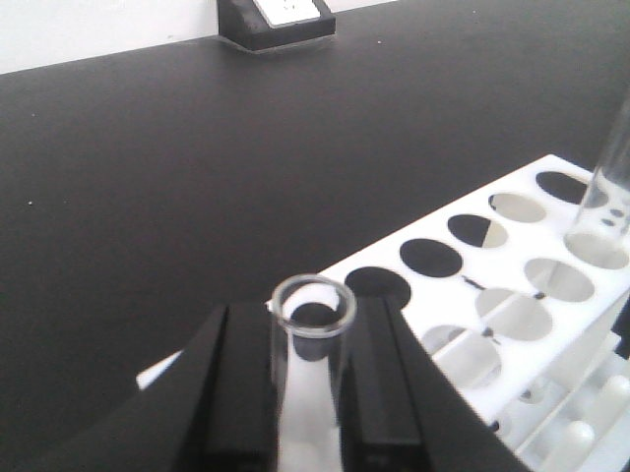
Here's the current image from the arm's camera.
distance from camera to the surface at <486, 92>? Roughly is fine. about 563 mm
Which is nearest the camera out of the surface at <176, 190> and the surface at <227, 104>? the surface at <176, 190>
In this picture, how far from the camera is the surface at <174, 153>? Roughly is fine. about 437 mm
